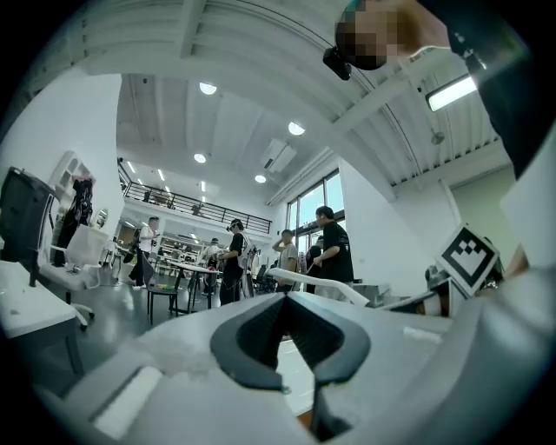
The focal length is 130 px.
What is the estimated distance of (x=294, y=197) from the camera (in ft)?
19.65

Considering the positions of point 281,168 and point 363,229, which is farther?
point 281,168

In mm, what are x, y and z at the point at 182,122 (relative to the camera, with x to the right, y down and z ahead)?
(-3866, -4050, 3662)

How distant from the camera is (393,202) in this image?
2095mm

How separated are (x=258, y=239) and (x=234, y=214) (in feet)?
5.61

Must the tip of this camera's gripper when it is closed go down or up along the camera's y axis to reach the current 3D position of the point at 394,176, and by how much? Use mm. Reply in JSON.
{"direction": "up", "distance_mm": 929}

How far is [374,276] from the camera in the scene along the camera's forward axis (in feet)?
7.01

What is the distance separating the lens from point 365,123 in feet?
3.82

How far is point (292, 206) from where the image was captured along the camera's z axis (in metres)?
6.12

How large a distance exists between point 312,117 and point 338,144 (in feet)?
1.47

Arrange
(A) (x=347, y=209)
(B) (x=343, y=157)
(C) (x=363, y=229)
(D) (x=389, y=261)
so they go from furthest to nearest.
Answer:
(A) (x=347, y=209), (C) (x=363, y=229), (D) (x=389, y=261), (B) (x=343, y=157)

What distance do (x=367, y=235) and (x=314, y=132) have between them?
91.51 inches

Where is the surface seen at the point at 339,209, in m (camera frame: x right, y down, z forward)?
(1.726, -0.475, 3.650)

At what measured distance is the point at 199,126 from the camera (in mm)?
3899

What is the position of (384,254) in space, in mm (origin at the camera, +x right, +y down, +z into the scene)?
(1990, 559, 2098)

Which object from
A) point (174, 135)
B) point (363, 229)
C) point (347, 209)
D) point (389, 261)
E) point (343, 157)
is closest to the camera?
point (343, 157)

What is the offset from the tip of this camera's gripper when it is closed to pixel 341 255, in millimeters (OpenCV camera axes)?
(591, 249, 1086)

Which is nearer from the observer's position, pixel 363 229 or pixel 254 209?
pixel 363 229

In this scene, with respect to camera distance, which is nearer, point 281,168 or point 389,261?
point 389,261

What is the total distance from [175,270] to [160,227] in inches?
78.27

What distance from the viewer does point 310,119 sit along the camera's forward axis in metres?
1.12

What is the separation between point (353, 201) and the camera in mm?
3003

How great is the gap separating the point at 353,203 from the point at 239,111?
15.081ft

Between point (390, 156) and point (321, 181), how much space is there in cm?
315.3

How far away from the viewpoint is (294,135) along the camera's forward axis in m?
4.10

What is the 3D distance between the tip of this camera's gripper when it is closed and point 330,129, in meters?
1.65

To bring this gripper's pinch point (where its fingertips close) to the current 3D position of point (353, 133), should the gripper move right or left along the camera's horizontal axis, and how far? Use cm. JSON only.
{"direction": "right", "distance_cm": 90.3}
